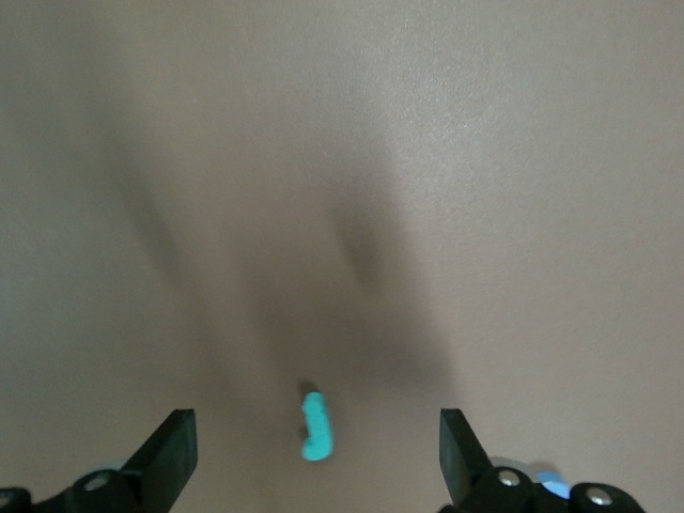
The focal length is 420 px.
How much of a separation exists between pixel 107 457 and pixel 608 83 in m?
0.303

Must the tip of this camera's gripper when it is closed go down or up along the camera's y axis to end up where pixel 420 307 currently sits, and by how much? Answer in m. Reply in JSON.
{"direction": "up", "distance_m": 0.040}

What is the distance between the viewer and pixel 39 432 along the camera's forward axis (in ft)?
0.722

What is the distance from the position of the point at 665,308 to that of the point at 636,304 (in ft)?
0.044

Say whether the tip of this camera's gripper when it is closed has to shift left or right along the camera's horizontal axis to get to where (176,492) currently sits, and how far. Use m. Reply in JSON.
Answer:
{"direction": "left", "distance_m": 0.045}

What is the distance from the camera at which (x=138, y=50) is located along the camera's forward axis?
17.9 cm

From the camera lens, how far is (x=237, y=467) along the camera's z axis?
21.9 cm

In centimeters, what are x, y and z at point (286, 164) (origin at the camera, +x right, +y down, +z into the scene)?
(-2.6, -4.3, 18.5)

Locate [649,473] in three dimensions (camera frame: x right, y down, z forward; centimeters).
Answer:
(15.3, 10.7, 20.7)

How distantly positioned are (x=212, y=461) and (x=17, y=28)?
0.732ft

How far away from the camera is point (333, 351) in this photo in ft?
0.666

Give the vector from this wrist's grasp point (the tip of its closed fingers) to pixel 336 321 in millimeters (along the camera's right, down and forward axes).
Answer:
(6, -33, 35)

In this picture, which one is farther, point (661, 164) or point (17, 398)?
point (17, 398)

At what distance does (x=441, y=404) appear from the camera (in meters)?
0.206

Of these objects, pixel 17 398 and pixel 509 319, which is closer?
pixel 509 319

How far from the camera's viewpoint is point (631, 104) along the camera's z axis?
173mm

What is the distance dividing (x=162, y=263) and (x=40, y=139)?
0.078 metres

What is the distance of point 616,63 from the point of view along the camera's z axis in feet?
0.557

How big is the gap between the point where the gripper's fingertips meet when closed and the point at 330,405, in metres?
0.046

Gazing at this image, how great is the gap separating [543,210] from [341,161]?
3.63 inches

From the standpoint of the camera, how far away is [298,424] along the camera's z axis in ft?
0.696

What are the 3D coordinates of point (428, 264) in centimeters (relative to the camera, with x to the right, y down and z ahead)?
(3.8, 0.2, 19.1)

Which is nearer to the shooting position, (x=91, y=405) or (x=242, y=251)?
(x=242, y=251)

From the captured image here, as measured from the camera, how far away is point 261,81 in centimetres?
17.9

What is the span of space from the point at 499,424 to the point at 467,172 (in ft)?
0.412
